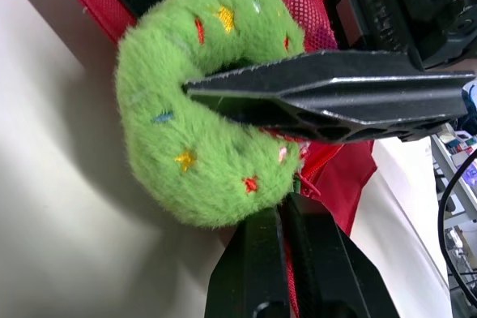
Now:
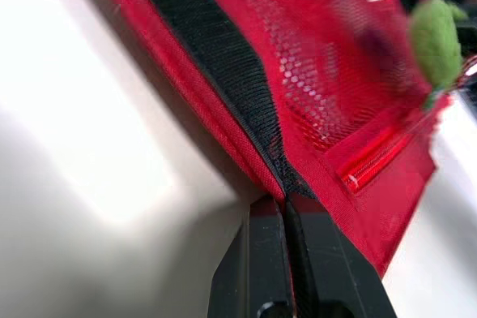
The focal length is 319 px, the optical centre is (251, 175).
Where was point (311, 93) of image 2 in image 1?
hidden
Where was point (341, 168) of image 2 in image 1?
hidden
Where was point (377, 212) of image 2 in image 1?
hidden
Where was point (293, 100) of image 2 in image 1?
hidden
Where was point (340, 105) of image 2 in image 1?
hidden
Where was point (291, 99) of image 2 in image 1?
hidden
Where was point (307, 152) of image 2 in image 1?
hidden
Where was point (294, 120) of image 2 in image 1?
hidden
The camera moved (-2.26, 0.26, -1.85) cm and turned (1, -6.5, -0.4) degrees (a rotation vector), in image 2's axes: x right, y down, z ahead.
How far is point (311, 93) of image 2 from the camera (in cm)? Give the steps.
In image 1: hidden, so can't triangulate
Estimated depth ≈ 13.8 cm
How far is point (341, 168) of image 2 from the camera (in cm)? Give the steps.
In image 1: hidden, so can't triangulate
Estimated depth ≈ 12.7 cm
